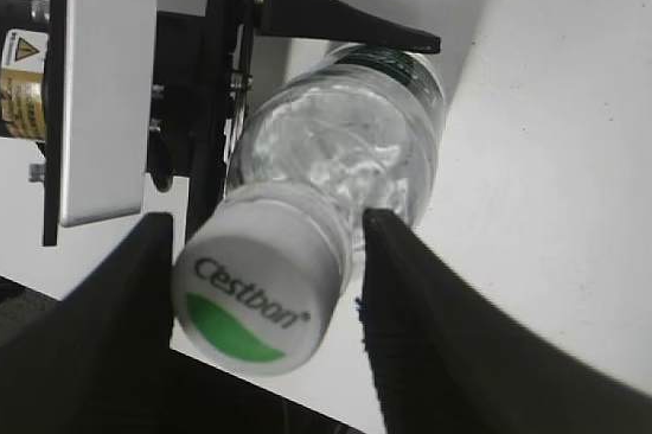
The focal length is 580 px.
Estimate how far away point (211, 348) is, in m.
0.11
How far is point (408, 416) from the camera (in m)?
0.09
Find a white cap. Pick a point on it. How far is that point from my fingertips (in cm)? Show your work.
Where the fingertips would meet: pixel (269, 259), depth ≈ 12.1 cm
White cap: pixel (257, 276), depth ≈ 10.2 cm
Forward = object depth − fingertip depth = 10.2 − 12.1 = -1.9 cm
Right of the fingertips ≈ -0.2 cm
Down from the fingertips ≈ -0.1 cm
Straight-line distance = √(forward² + right² + down²) = √((-1.9)² + (-0.2)² + (-0.1)²) = 1.9 cm
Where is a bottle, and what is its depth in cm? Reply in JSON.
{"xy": [342, 144], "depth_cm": 15.3}
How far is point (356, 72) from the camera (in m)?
0.18
